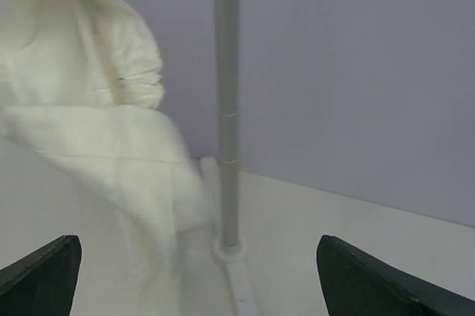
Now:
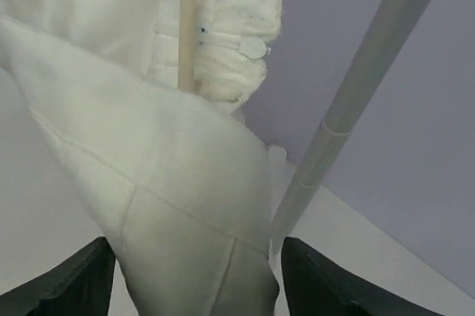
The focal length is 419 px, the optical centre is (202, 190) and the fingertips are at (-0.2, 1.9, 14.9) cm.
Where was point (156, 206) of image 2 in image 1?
[129, 162]
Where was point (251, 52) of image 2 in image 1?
[151, 80]
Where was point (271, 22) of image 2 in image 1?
[156, 61]
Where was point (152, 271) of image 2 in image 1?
[141, 196]
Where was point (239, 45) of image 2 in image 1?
[143, 79]
